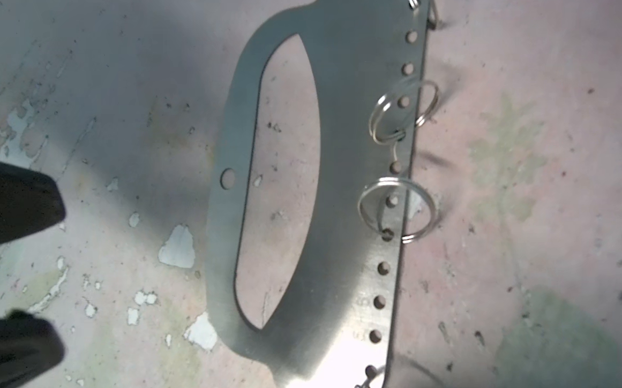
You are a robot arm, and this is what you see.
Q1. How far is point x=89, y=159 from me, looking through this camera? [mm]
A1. 206 mm

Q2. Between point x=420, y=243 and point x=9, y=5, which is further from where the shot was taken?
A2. point x=9, y=5

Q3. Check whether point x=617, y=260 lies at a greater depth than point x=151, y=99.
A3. nope

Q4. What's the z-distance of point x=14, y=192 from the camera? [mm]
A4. 111 mm

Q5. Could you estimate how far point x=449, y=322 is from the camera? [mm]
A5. 98 mm

